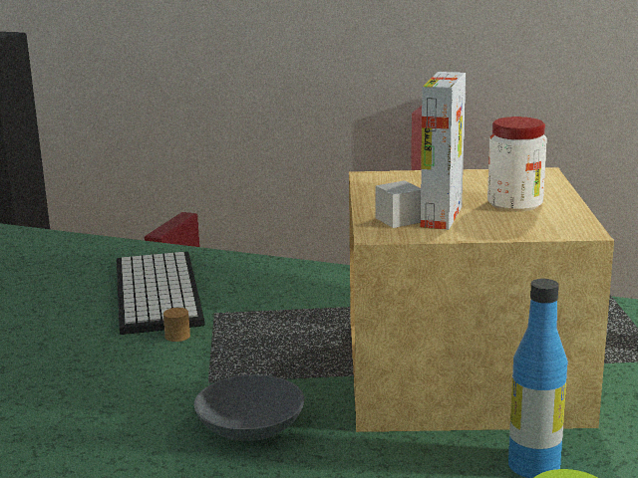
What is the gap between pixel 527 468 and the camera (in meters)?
1.166

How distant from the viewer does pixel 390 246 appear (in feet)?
3.890

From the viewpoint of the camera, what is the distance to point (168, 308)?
63.14 inches

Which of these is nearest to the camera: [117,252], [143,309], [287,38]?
[143,309]

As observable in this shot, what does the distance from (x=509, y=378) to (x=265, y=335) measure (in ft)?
1.420

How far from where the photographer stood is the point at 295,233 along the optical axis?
4239mm

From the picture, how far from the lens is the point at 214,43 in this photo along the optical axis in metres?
4.088

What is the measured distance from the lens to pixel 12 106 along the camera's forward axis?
2.600 meters

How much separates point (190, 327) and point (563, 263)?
2.053ft

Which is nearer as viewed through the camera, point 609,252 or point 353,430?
point 609,252

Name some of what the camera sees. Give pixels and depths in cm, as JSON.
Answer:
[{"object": "jar", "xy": [516, 163], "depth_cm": 126.0}, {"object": "box", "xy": [442, 149], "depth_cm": 119.6}]

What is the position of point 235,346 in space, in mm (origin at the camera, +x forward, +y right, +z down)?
(1508, -124, 159)

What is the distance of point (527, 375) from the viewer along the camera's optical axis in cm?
112.8

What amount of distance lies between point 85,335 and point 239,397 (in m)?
0.345

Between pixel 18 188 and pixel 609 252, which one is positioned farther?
pixel 18 188

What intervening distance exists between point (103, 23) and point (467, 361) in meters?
3.375

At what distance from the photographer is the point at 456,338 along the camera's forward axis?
122.6 cm

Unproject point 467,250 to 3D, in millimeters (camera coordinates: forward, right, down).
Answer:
(1187, 173, 13)
